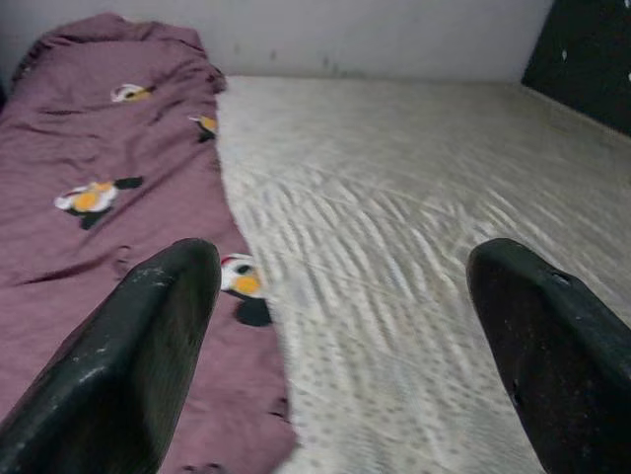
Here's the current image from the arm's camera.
Question: what depth is the spot at 482,138 at
Measure in centimeters. Answer in a sentence.
Answer: From the lens, the spot at 482,138 is about 108.5 cm away.

Question: Could you check which is nearer to the camera, the spot at 146,118 or the spot at 228,191? Answer in a sentence.
Answer: Weighing the spot at 146,118 against the spot at 228,191 for camera distance, the nearer is the spot at 228,191.

Question: Between the spot at 189,68 and the spot at 482,138, what's the distance? Measure in centimeters. Answer in a sentence.
Answer: The actual distance between the spot at 189,68 and the spot at 482,138 is close to 80.2 cm.

Question: what's the real distance the spot at 474,268 to the spot at 527,143
Measure in centimeters. Answer in a sentence.
Answer: A string stretched from the spot at 474,268 to the spot at 527,143 would measure 116.6 cm.

Question: What is the distance between the camera and the spot at 527,143? Measure in centimeters. Answer in a sentence.
Answer: The z-distance from the camera to the spot at 527,143 is 110.1 cm.

Question: I want to know how far the spot at 42,303 is from the spot at 146,118. Measure in centimeters. Answer in a sentence.
Answer: The distance separating the spot at 42,303 and the spot at 146,118 is roughly 50.5 cm.

Question: does the spot at 474,268 sit further than 20 cm away from the lens
Answer: no

Question: Please tell me the depth of the spot at 189,68 as seen from the camera. Measure in centimeters. Answer in a sentence.
Answer: The photo places the spot at 189,68 at a depth of 104.8 cm.

